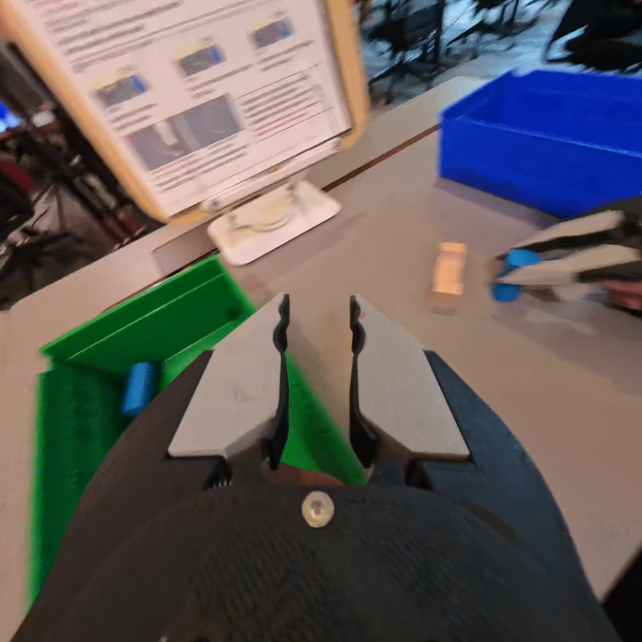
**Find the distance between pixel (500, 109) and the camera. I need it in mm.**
Somewhere near 522 millimetres.

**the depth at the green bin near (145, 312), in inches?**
It's 12.6 inches away.

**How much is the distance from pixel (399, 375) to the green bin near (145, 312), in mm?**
That's roughly 332 millimetres.

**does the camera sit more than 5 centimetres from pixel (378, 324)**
Yes.

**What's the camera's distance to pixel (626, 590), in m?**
About 0.224 metres from the camera.

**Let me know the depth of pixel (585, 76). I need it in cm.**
It's about 42.4 centimetres away.

